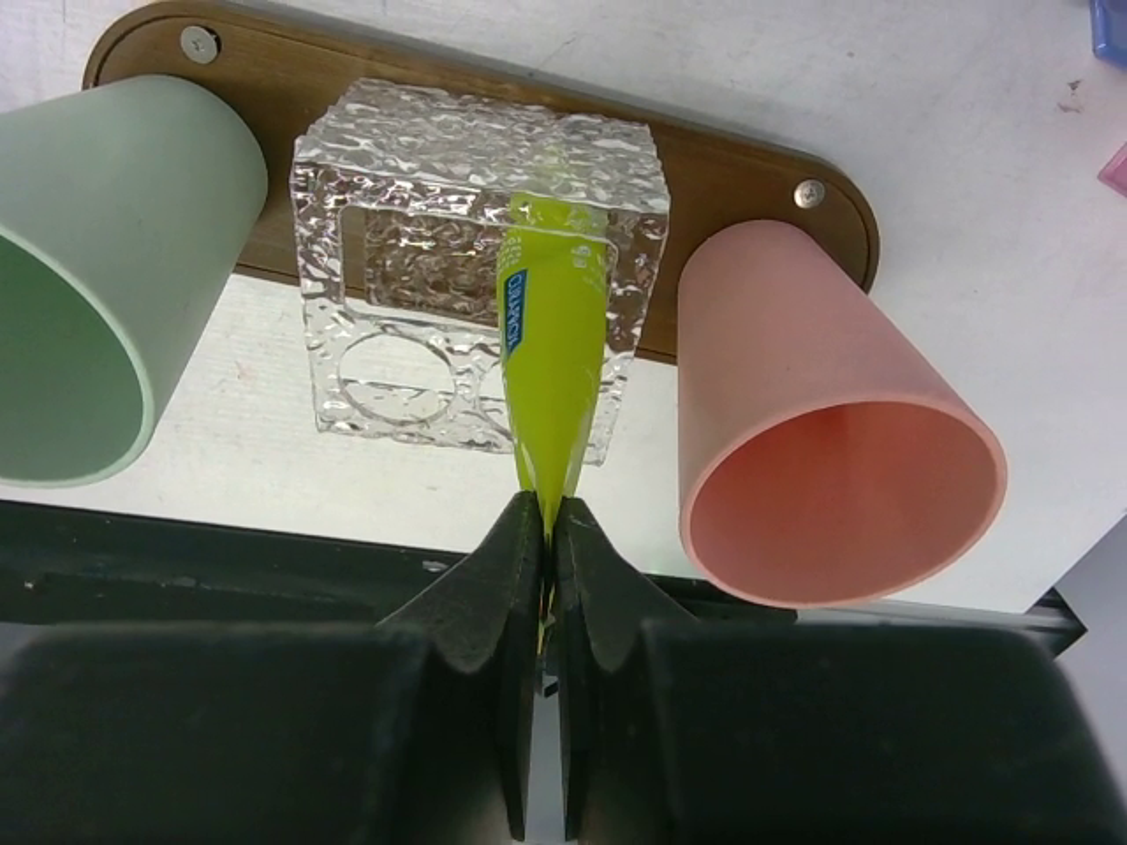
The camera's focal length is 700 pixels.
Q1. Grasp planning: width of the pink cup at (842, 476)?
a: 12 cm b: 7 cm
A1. a

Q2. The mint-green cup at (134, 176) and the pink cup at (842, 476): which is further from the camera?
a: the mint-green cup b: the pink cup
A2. b

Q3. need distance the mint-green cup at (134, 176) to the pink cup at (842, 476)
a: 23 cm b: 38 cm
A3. a

